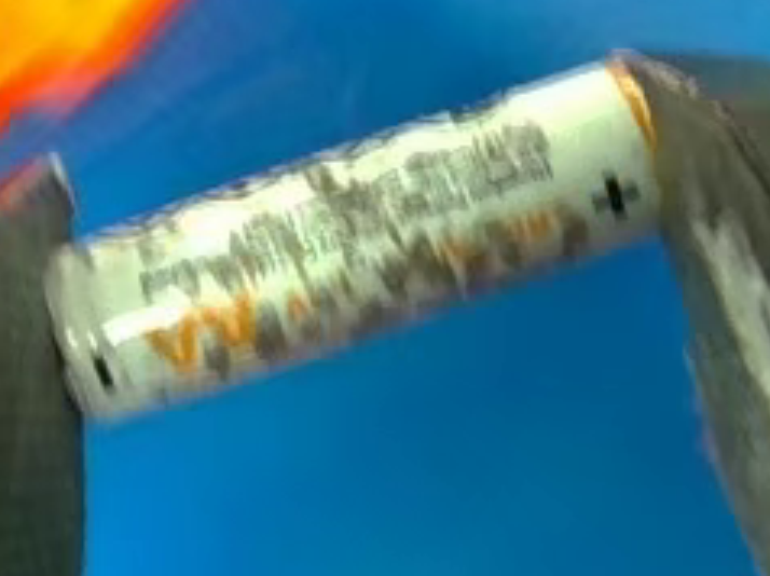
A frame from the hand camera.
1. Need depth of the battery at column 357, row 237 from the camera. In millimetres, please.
92 millimetres
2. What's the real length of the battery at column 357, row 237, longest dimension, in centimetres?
4.6 centimetres
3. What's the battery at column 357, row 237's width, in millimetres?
14 millimetres
